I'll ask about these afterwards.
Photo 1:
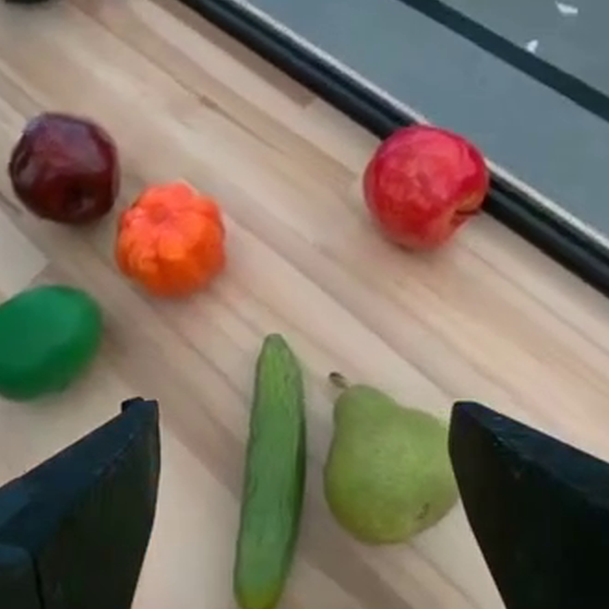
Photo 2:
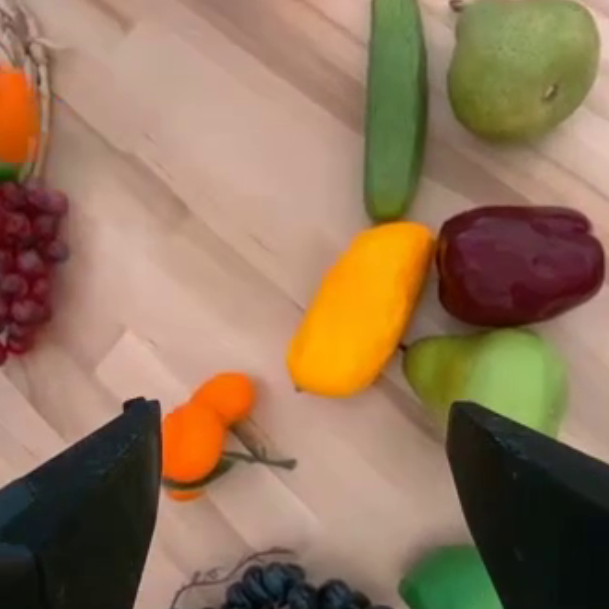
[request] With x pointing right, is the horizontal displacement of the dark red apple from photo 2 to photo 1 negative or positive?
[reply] negative
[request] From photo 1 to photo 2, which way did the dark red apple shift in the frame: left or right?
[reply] right
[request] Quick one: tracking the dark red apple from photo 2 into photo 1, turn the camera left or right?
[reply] left
